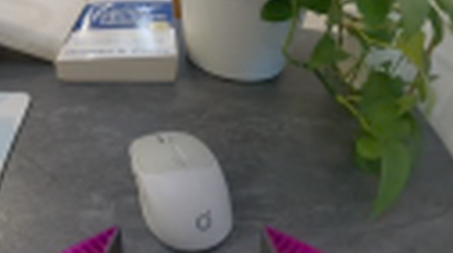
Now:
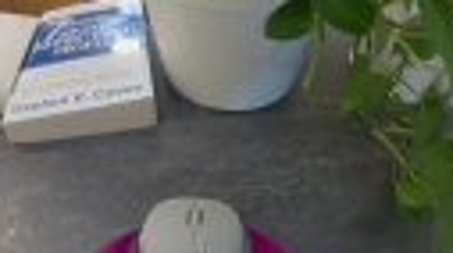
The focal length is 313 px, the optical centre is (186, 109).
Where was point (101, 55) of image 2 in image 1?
[139, 28]
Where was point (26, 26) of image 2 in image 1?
[77, 3]
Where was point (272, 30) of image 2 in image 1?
[266, 14]
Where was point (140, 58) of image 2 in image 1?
[169, 34]
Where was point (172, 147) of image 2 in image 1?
[186, 95]
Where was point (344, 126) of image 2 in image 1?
[319, 102]
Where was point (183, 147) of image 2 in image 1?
[193, 96]
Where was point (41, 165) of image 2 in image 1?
[81, 95]
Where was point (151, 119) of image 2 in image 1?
[173, 74]
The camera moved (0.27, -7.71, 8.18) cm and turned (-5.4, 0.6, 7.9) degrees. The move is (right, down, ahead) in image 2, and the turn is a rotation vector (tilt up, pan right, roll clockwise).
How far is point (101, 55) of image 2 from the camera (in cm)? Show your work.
Same point in image 1: (139, 28)
Lens distortion: small
With the camera's turn undone = (139, 28) rotated by (5.4, -0.6, -7.9) degrees = (121, 3)
Shift in y = 3 - 55 = -52 px
Pixels from centre = 3 - 109 = -106 px
Depth = (focal length * move down - pixels from centre * move ahead) / shift = (313 * (-7.71) - (-106) * 8.18) / (-52) = (-2413.23 - (-867.08)) / (-52) = -1546.15 / (-52) = 29.7 cm
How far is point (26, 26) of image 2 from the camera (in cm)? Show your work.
Same point in image 1: (77, 3)
Lens distortion: too large to triangulate
Depth by eye: about 34.0 cm
